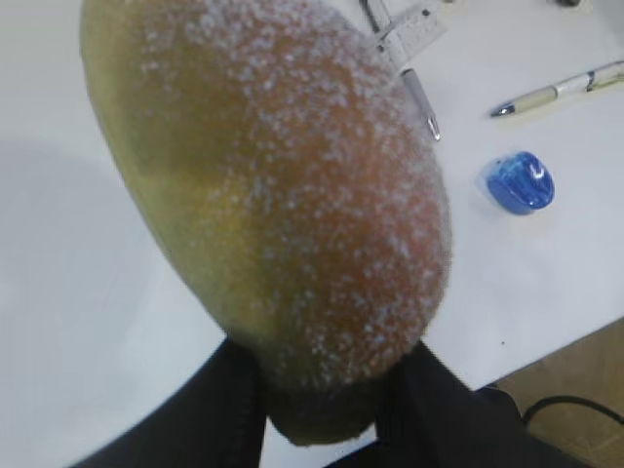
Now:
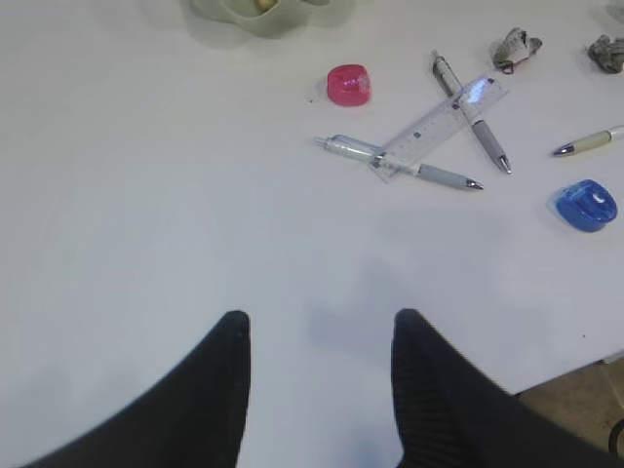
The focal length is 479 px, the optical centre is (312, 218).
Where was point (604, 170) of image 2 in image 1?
[545, 136]
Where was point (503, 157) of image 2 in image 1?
[431, 118]
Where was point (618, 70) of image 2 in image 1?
[576, 3]
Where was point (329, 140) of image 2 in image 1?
hidden
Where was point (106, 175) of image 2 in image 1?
out of view
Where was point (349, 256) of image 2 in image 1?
hidden
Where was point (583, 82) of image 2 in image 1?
[534, 19]
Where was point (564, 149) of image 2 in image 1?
[503, 109]
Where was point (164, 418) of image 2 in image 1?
on the gripper
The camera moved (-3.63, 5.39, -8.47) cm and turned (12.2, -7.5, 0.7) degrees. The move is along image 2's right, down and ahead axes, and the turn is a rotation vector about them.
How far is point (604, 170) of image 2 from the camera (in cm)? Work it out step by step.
Same point in image 1: (545, 136)
Lens distortion: small
Corrected for the turn = (545, 136) rotated by (-12.2, 7.5, -0.7) degrees = (624, 233)
Disparity in y = 233 − 170 = 63 px
Pixels from centre = 233 − 218 = 15 px
Depth = (focal length × move down − pixels from centre × move ahead) / disparity = (479 × 5.39 − 15 × (-8.47)) / 63 = (2581.81 − (-127.05)) / 63 = 2708.86 / 63 = 43.0 cm
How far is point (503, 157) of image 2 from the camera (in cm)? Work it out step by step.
Same point in image 1: (431, 118)
Lens distortion: small
Corrected for the turn = (431, 118) rotated by (-12.2, 7.5, -0.7) degrees = (496, 218)
Disparity in y = 218 − 157 = 61 px
Pixels from centre = 218 − 218 = 0 px
Depth = (focal length × move down − pixels from centre × move ahead) / disparity = (479 × 5.39 − 0 × (-8.47)) / 61 = (2581.81 − 0) / 61 = 2581.81 / 61 = 42.3 cm
